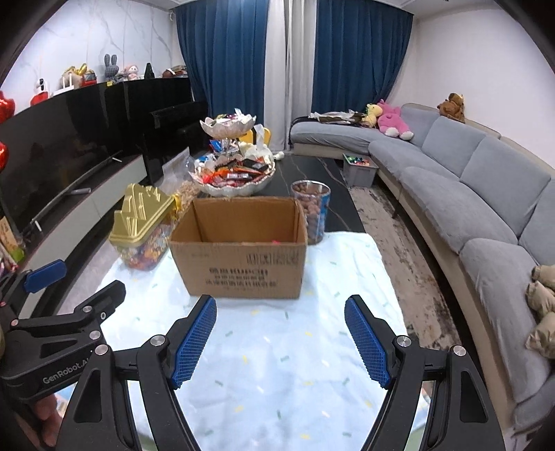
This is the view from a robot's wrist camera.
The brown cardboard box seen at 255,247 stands 5.8in high.
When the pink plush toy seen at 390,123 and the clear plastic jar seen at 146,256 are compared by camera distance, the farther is the pink plush toy.
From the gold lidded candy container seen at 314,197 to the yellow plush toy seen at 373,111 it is 92.5in.
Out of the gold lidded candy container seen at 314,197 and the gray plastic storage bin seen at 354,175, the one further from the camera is the gray plastic storage bin.
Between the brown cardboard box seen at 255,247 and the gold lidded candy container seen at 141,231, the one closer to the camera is the brown cardboard box.
